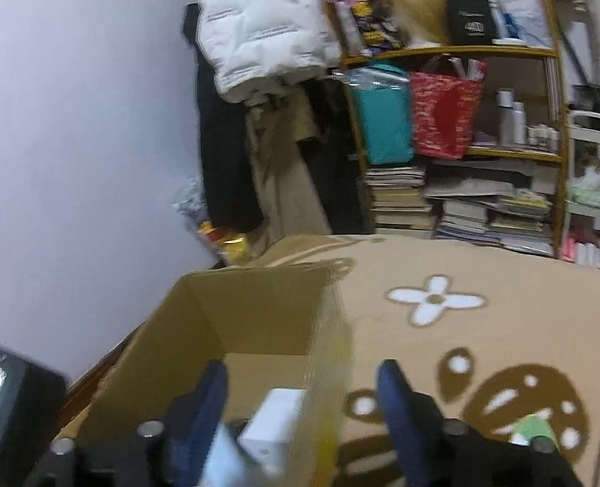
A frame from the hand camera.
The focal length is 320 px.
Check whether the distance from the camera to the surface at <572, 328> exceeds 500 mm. No
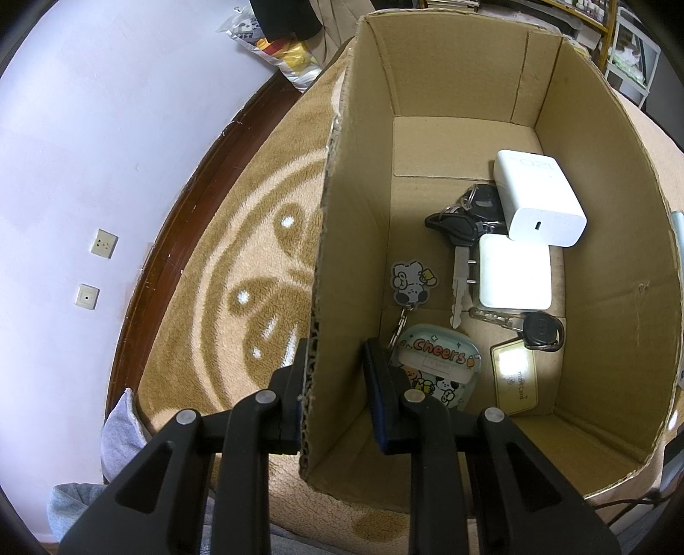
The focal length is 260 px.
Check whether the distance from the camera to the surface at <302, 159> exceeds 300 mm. No
